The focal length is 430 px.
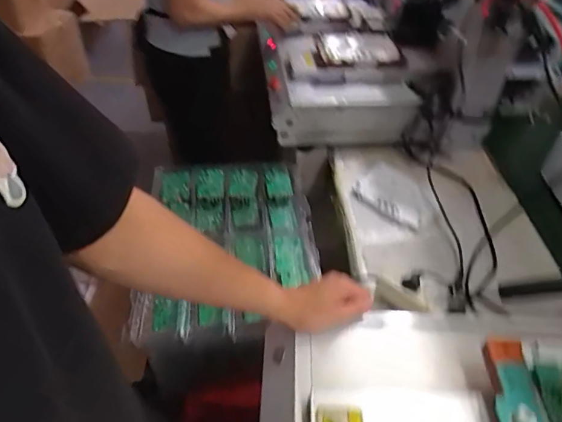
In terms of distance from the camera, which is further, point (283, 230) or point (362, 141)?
point (362, 141)

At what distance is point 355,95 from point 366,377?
2.231 ft

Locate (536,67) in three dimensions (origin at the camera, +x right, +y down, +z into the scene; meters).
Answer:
(0.702, -0.393, 1.129)

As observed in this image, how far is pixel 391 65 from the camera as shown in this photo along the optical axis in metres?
1.04

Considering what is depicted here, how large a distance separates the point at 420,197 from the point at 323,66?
1.349ft

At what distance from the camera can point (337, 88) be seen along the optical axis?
1009mm

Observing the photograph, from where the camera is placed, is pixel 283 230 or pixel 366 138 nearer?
pixel 283 230

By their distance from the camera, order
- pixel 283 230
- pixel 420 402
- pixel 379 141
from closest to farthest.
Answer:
pixel 420 402
pixel 283 230
pixel 379 141

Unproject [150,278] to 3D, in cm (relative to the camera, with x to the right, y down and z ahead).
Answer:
(-13.0, 6.7, 43.3)

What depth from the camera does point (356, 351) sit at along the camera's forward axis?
52.9 centimetres

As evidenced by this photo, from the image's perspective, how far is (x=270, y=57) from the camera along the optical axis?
1227mm

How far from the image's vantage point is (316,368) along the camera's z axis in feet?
1.68

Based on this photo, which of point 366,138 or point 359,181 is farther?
point 366,138

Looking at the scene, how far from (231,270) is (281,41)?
0.90m

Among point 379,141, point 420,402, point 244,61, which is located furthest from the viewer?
point 244,61

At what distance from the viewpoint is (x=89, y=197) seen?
1.084 ft

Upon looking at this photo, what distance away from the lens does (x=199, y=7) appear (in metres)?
1.01

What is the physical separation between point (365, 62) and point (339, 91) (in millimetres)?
124

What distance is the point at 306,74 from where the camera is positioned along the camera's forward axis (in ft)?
3.58

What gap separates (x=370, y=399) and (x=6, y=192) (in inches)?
16.35

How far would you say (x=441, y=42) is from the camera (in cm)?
121.4

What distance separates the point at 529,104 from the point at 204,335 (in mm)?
1057

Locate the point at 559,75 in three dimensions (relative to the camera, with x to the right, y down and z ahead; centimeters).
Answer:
(77.7, -37.7, 114.6)
